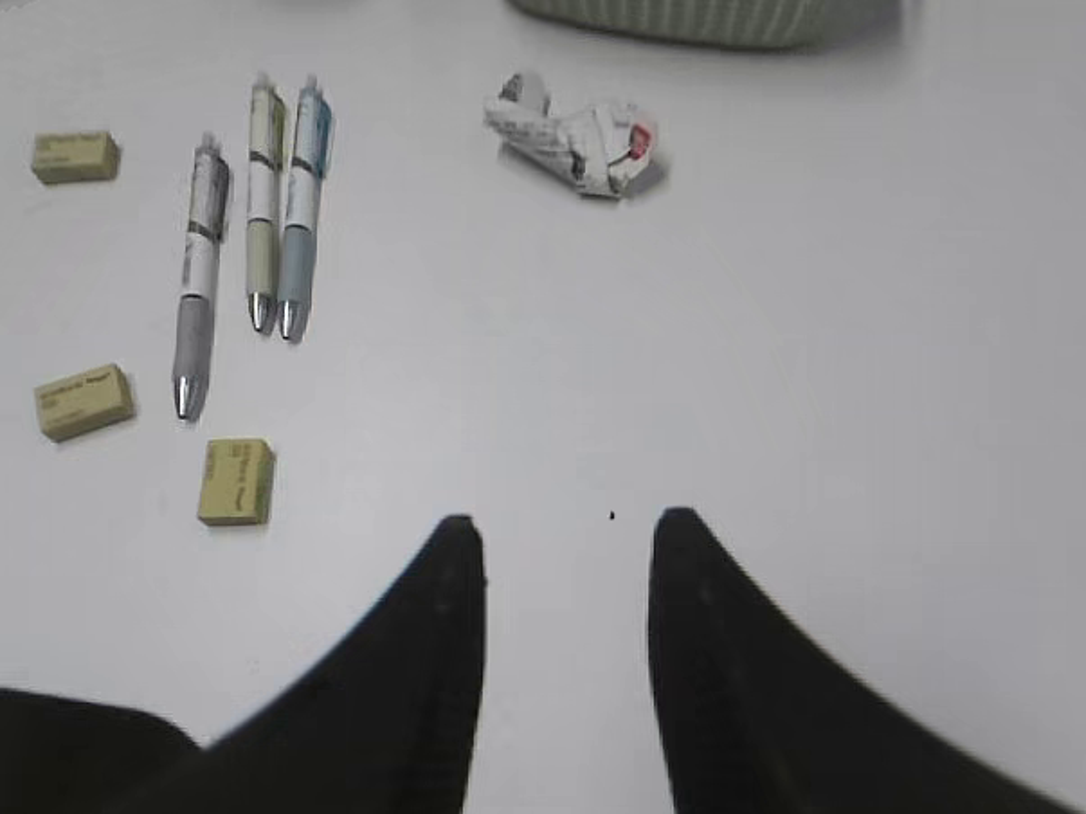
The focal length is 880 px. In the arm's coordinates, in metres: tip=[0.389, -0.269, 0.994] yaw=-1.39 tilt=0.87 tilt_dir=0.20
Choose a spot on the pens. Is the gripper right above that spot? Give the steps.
Pens: at (253, 217)
Spot straight below the gripper: (582, 726)
Gap right in the image ≈ -0.134 m
Gap up in the image ≈ 0.205 m
Image right, in the arm's axes = (cos(yaw), sin(yaw)) = (cos(-1.39), sin(-1.39)) = (0.180, -0.984)
Image up, in the arm's axes = (-sin(yaw), cos(yaw)) = (0.984, 0.180)
Move = gap right · image right + gap up · image up = -0.134 · (0.180, -0.984) + 0.205 · (0.984, 0.180) = (0.178, 0.169) m
Goal = tip + move = (0.389, -0.269) + (0.178, 0.169) = (0.567, -0.100) m
Length of the move = √(0.178² + 0.169²) = 0.245 m
Lined up (within 0.02 m)? 0.245 ≥ 0.02, so no
